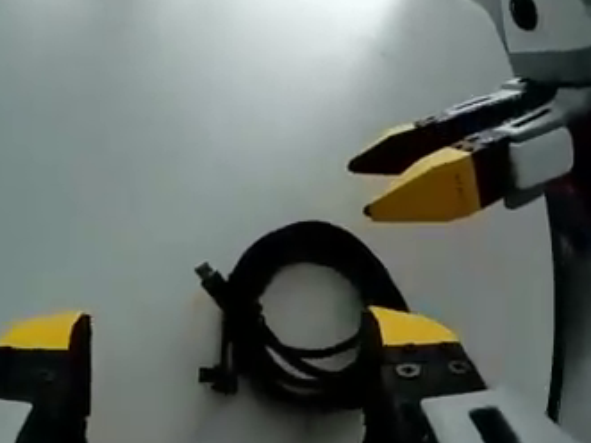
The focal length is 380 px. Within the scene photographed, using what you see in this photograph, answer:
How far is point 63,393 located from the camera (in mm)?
68

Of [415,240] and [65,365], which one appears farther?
[415,240]

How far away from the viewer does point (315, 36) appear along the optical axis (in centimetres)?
40.1

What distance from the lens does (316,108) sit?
12.55 inches

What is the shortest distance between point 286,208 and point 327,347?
0.310 feet

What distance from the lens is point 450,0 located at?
96.8 cm

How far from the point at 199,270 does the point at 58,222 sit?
0.08 metres

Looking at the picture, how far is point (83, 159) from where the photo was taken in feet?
0.64

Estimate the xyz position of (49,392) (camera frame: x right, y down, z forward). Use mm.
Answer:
(-53, 43, 67)

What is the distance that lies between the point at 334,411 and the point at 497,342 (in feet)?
0.51

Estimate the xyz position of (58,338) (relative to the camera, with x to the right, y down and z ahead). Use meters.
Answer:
(-0.062, 0.036, 0.086)

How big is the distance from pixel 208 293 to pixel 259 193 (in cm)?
7.8

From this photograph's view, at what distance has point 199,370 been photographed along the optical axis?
0.547 ft

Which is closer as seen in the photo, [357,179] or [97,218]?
[97,218]

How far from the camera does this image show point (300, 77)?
0.34 meters

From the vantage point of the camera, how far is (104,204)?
0.19m

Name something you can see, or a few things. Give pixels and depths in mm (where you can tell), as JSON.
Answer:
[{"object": "coiled black cable", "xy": [299, 306]}, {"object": "white round table", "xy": [54, 63], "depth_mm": 223}]

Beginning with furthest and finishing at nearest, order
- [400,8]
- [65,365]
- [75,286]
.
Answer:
[400,8] > [75,286] > [65,365]
